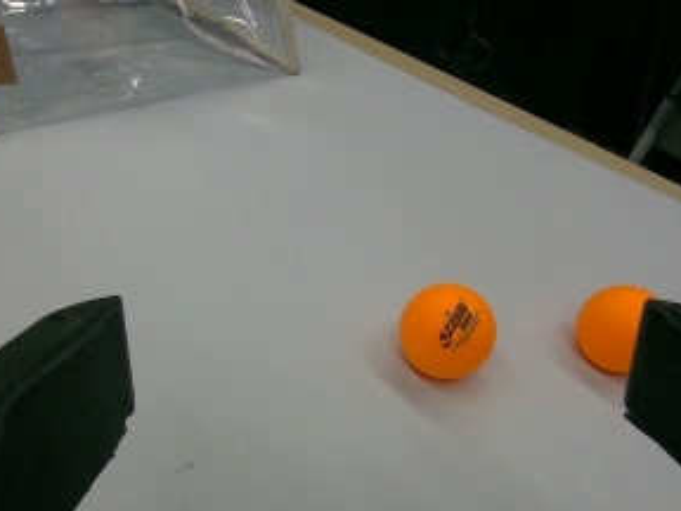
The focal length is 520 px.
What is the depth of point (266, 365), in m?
0.212
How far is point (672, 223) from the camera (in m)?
0.352
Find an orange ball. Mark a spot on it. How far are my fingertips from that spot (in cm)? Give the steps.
Where the fingertips would meet: pixel (375, 313), depth ≈ 11.2 cm
Orange ball: pixel (448, 322), depth ≈ 19.9 cm
Forward = object depth - fingertip depth = 19.9 - 11.2 = 8.7 cm
Right of the fingertips ≈ 3.5 cm
Down from the fingertips ≈ 0.9 cm
Straight-line distance = sqrt(forward^2 + right^2 + down^2) = sqrt(8.7^2 + 3.5^2 + 0.9^2) = 9.4 cm
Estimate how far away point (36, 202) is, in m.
0.264
